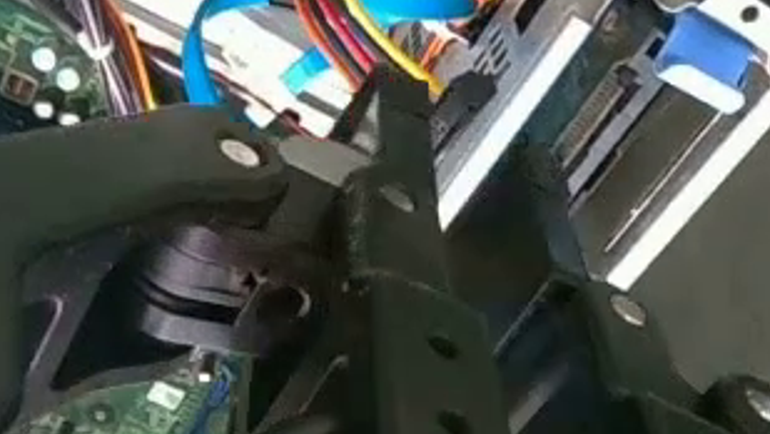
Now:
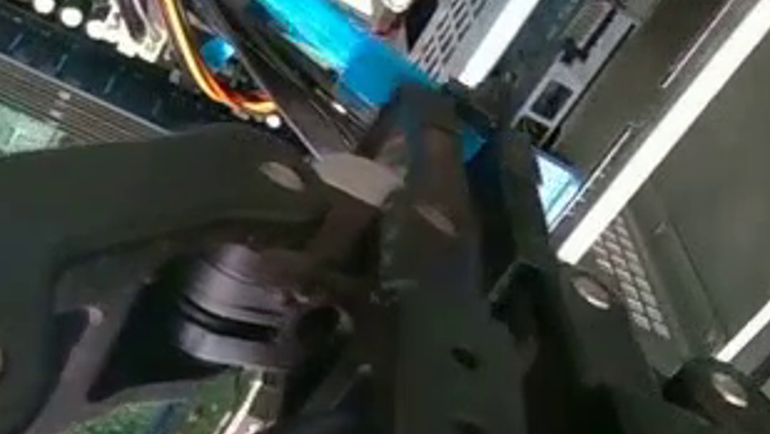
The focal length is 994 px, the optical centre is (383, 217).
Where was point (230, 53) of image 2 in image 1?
hidden
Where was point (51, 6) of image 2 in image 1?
[50, 111]
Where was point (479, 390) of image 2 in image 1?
on the gripper
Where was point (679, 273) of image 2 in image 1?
hidden
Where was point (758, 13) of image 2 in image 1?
[692, 189]
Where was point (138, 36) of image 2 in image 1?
hidden
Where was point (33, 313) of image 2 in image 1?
on the gripper
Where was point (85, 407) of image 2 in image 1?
on the gripper
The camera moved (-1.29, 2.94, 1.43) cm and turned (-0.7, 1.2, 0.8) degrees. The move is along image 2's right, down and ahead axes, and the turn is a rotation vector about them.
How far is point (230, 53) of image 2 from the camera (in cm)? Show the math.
Same point in image 1: hidden, so can't triangulate
Depth ≈ 29.7 cm
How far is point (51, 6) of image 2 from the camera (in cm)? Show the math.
Same point in image 1: (50, 111)
Lens distortion: small
Corrected for the turn = (50, 111) rotated by (0.7, -1.2, -0.8) degrees = (25, 103)
Parallax in y = 103 − 6 = 97 px
Pixels from centre = 103 − 217 = -114 px
Depth = (focal length × move down − pixels from centre × move ahead) ÷ parallax = (994 × 2.94 − (-114) × 1.43) ÷ 97 = (2922.36 − (-163.02)) ÷ 97 = 3085.38 ÷ 97 = 31.8 cm
